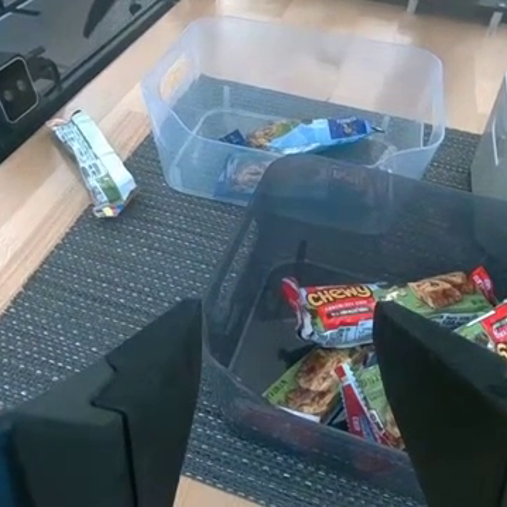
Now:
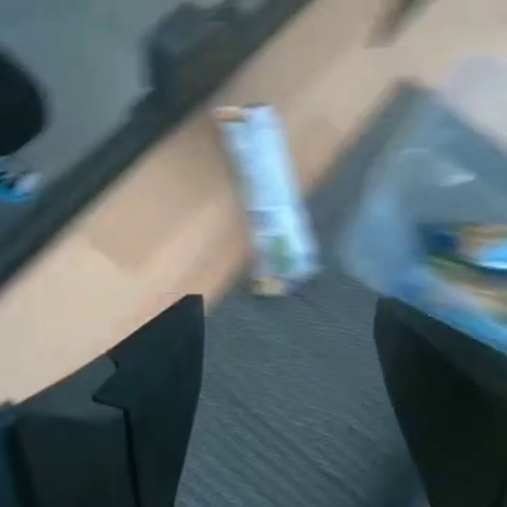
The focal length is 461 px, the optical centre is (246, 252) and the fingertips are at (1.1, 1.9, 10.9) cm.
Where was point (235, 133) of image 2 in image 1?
[60, 129]
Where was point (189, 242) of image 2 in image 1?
[37, 206]
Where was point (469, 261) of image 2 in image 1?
[264, 153]
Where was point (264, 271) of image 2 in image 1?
[101, 204]
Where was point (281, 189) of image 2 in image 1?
[102, 149]
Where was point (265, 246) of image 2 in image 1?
[96, 186]
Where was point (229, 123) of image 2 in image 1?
[57, 126]
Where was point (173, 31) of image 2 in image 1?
out of view
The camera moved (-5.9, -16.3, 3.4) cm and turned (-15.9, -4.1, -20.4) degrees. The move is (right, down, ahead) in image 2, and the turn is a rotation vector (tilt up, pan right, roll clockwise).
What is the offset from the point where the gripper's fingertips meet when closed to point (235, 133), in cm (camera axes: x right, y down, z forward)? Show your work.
Match in image 1: (60, 129)
Lens distortion: small
With the camera's turn undone = (60, 129) rotated by (15.9, 4.1, 20.4) degrees = (158, -77)
Parallax in y = -77 - 133 = -210 px
Pixels from centre = -77 - 252 = -329 px
Depth = (focal length × move down - pixels from centre × move ahead) / parallax = (461 × (-16.3) - (-329) × 3.4) / (-210) = (-7514.3 - (-1118.6)) / (-210) = -6395.7 / (-210) = 30.5 cm
Right of the camera = (x - centre x) × depth / focal length = (235 - 246) × 30.5 / 461 = -0.7 cm
Down from the camera = (y - centre y) × depth / focal length = (133 - 252) × 30.5 / 461 = -7.9 cm
Offset = (right, down, depth) - fingertips = (-0.7, -7.9, 30.5) - (1.1, 1.9, 10.9) = (-1.8, -9.8, 19.6) cm
Between the fingers? no
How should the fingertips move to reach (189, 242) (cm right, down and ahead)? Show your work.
Match in image 1: (37, 206)
Lens distortion: small
With the camera's turn undone = (37, 206) rotated by (15.9, 4.1, 20.4) degrees = (112, 4)
Parallax in y = 4 - 242 = -238 px
Pixels from centre = 4 - 252 = -248 px
Depth = (focal length × move down - pixels from centre × move ahead) / parallax = (461 × (-16.3) - (-248) × 3.4) / (-238) = (-7514.3 - (-843.2)) / (-238) = -6671.1 / (-238) = 28.0 cm
Right of the camera = (x - centre x) × depth / focal length = (189 - 246) × 28.0 / 461 = -3.5 cm
Down from the camera = (y - centre y) × depth / focal length = (242 - 252) × 28.0 / 461 = -0.6 cm
Offset = (right, down, depth) - fingertips = (-3.5, -0.6, 28.0) - (1.1, 1.9, 10.9) = (-4.6, -2.5, 17.1) cm
Between the fingers? no
